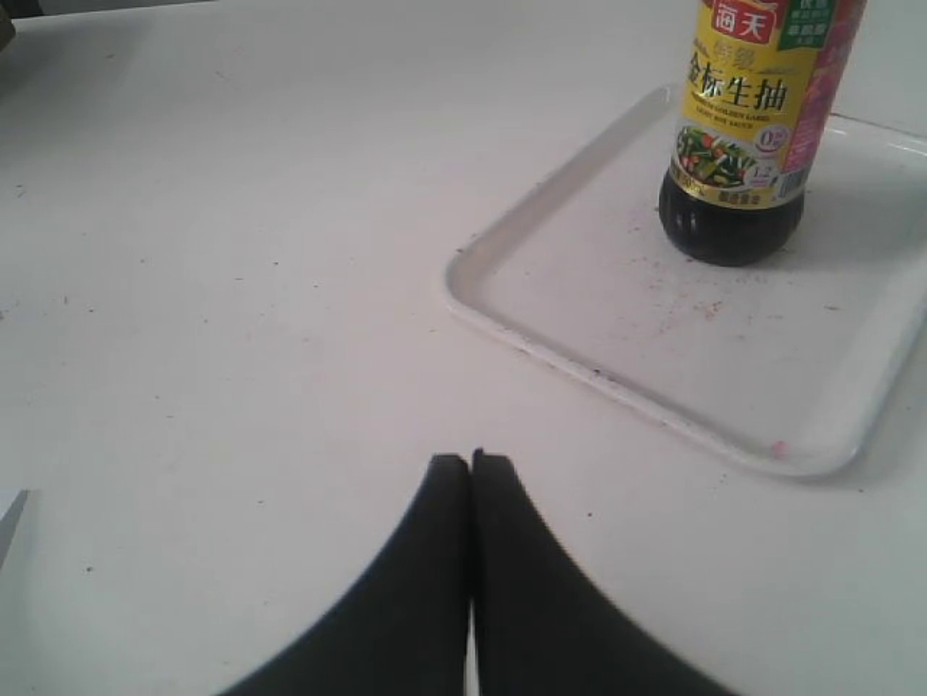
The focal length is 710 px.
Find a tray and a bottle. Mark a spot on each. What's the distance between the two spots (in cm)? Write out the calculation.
Tray: pixel (771, 361), depth ≈ 30.6 cm
Bottle: pixel (768, 61), depth ≈ 27.3 cm
Gap across the image ≈ 11.7 cm
Depth gap = 30.6 − 27.3 = 3.3 cm
Total distance = √(gap across the image² + depth gap²) = √(11.7² + 3.3²) = 12.2 cm
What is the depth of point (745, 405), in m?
0.291
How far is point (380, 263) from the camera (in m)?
0.371
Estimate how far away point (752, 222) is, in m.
0.324
